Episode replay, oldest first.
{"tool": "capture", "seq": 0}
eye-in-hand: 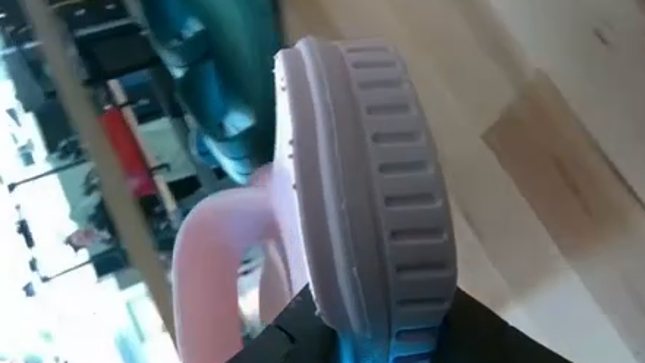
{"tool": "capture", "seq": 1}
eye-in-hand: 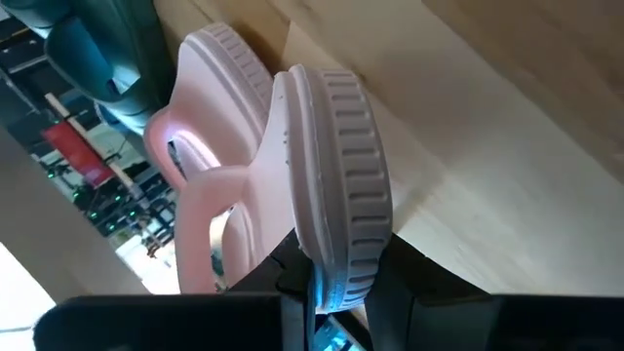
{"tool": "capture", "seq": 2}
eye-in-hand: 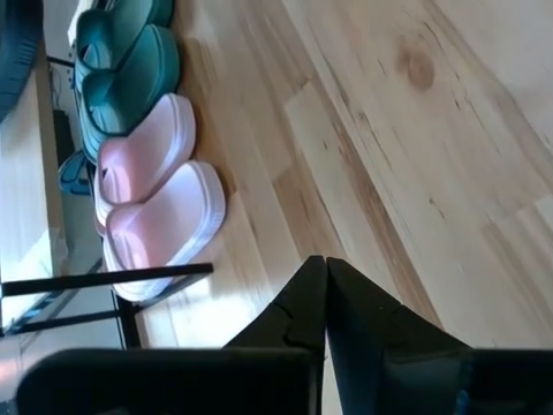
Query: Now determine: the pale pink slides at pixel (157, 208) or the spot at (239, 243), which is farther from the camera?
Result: the pale pink slides at pixel (157, 208)
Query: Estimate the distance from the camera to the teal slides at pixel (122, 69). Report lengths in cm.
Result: approx. 51.2cm
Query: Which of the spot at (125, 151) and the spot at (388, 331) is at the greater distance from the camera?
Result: the spot at (125, 151)
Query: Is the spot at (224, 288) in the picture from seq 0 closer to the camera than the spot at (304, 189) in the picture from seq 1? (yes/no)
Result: no
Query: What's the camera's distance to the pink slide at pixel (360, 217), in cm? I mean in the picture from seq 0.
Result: approx. 7.5cm
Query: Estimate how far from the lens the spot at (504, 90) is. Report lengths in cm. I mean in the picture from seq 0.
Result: approx. 17.3cm
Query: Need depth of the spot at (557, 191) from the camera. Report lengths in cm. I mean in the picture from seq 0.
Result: approx. 16.8cm
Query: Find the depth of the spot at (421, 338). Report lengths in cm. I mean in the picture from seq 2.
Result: approx. 6.0cm
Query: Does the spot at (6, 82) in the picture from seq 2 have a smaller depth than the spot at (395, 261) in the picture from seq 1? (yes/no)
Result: no
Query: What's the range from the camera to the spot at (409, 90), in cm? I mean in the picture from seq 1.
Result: approx. 11.7cm
